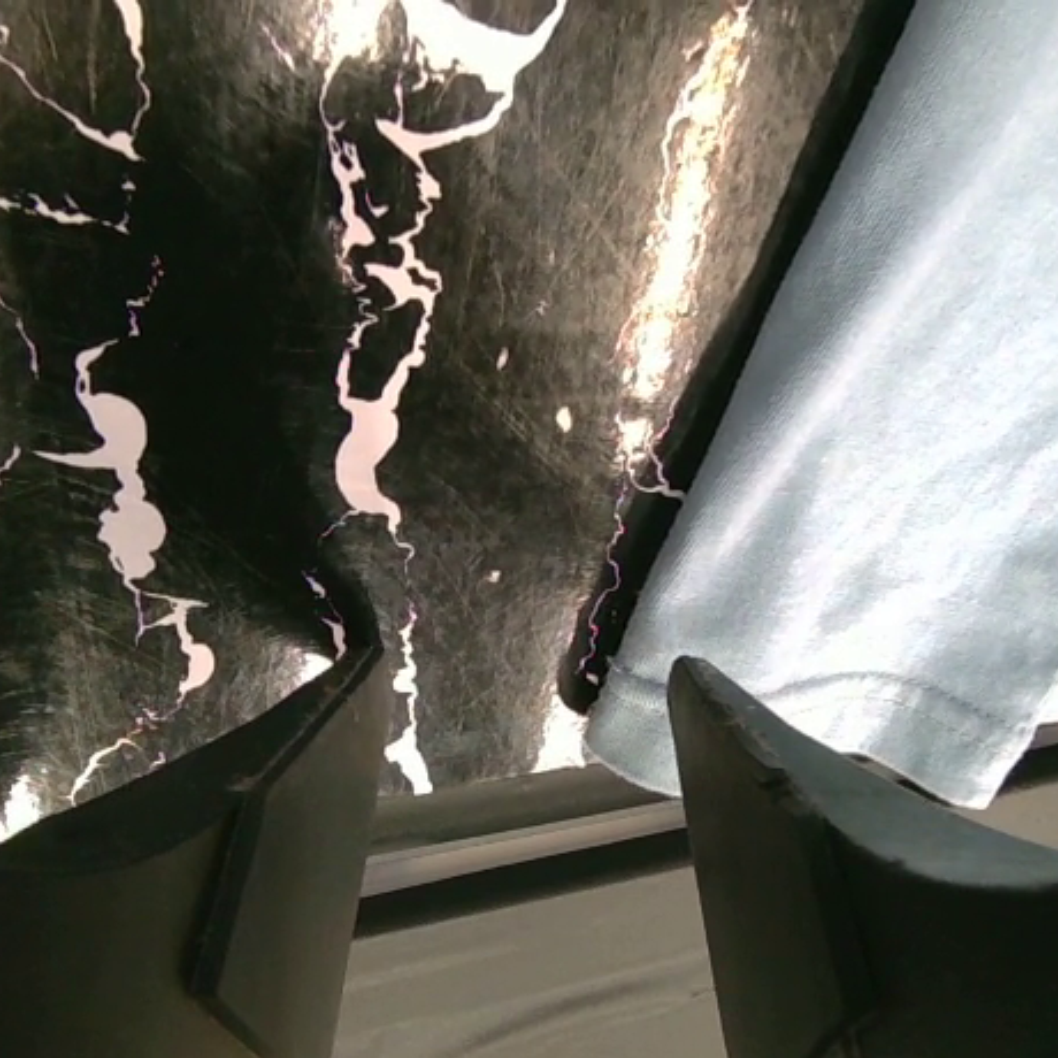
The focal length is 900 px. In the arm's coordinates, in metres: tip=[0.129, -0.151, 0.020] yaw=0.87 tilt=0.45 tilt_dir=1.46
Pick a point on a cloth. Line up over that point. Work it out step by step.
Cloth: pixel (1013, 339)
Spot straight below the gripper: (500, 627)
Gap right in the image ≈ 0.095 m
Gap up in the image ≈ 0.044 m
Image right, in the arm's axes = (cos(yaw), sin(yaw)) = (cos(0.87), sin(0.87)) = (0.645, 0.764)
Image up, in the arm's axes = (-sin(yaw), cos(yaw)) = (-0.764, 0.645)
Move = gap right × image right + gap up × image up = 0.095 × (0.645, 0.764) + 0.044 × (-0.764, 0.645) = (0.028, 0.101) m
Target = tip + move = (0.129, -0.151) + (0.028, 0.101) = (0.157, -0.050) m
Length of the move = √(0.028² + 0.101²) = 0.105 m
Lined up before moving (within 0.02 m)? 0.105 ≥ 0.02, so no
